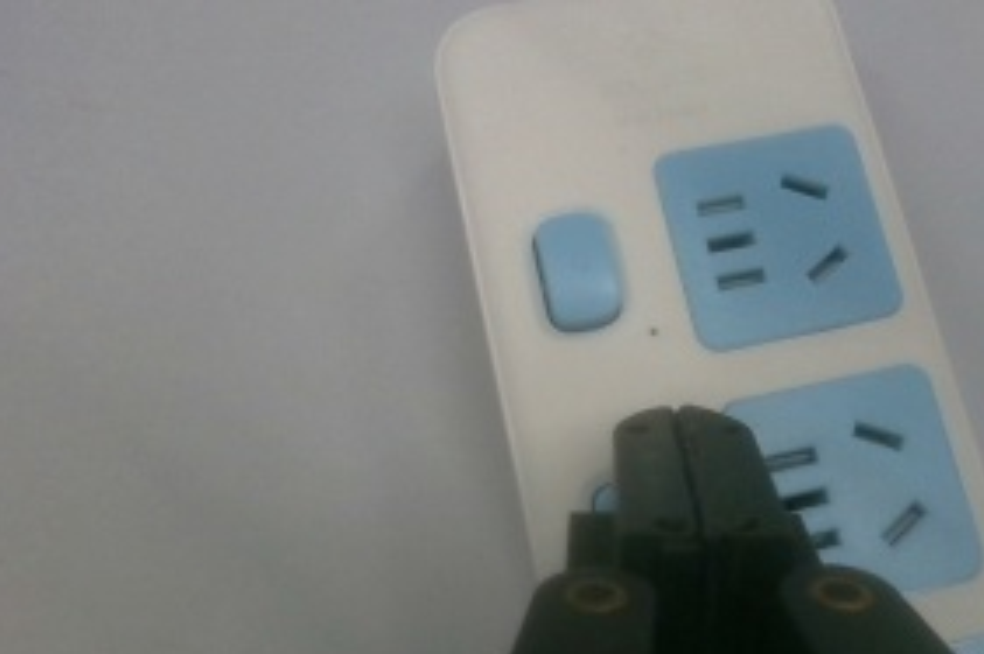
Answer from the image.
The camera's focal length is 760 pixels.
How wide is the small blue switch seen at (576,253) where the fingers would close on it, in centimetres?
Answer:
1.2 cm
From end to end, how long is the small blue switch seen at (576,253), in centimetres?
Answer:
1.9 cm
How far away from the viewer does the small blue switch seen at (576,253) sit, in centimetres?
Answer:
11.7 cm
